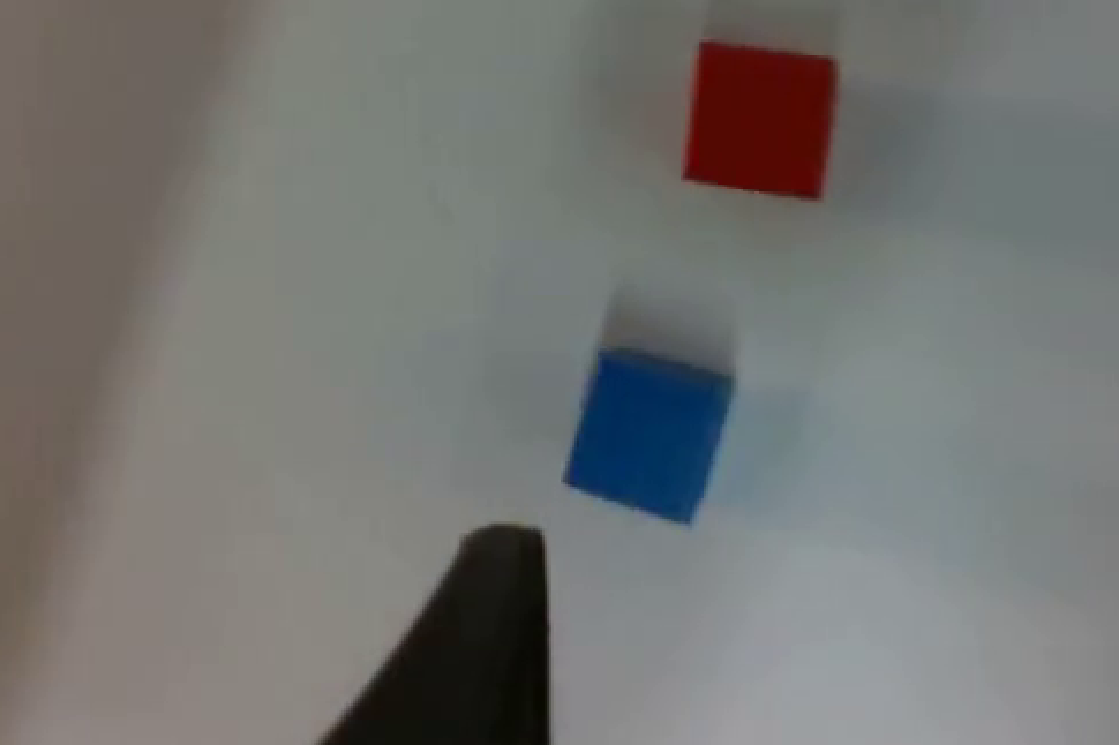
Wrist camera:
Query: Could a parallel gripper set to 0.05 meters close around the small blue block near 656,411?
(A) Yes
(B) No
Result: A
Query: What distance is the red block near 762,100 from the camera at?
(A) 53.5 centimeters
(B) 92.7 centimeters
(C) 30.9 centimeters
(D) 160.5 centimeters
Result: C
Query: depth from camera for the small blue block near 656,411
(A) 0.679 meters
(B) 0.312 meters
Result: B
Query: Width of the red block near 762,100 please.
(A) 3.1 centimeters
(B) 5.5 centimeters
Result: A
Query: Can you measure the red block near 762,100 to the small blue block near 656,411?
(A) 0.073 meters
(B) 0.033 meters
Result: A
